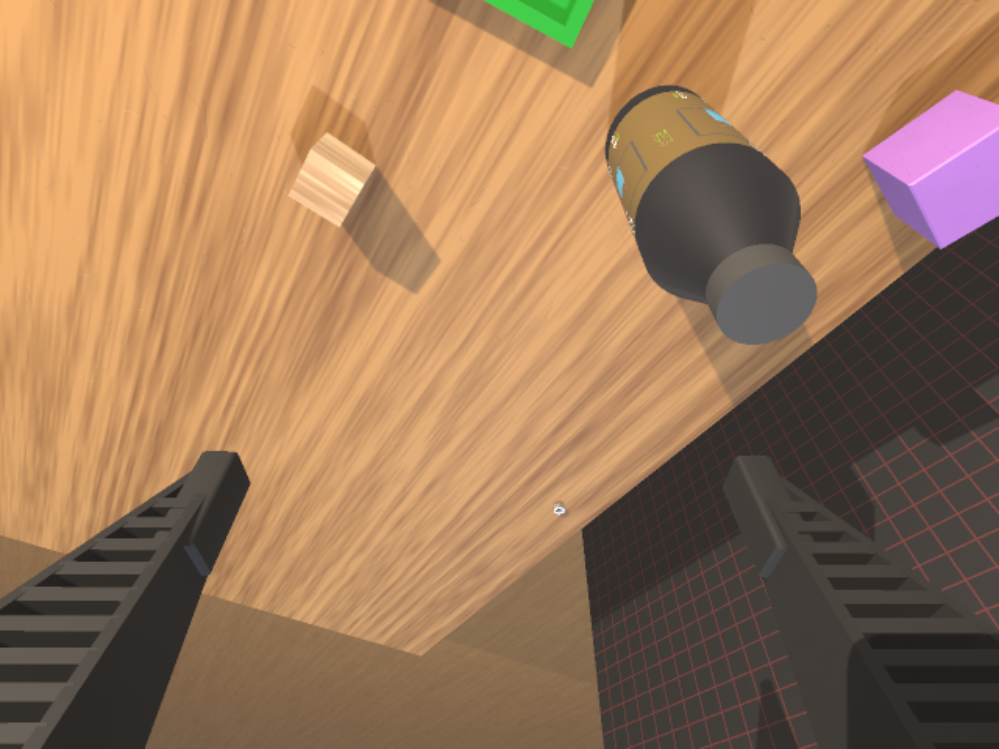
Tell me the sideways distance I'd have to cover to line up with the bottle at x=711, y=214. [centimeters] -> 7.6 cm to the right
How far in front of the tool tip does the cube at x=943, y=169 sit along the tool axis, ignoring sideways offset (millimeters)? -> approximately 193 mm
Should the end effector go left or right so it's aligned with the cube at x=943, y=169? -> right
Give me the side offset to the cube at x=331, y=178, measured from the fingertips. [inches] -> 3.4 in to the left
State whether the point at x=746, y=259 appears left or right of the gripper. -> right
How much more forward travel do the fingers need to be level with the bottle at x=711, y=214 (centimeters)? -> approximately 10.9 cm
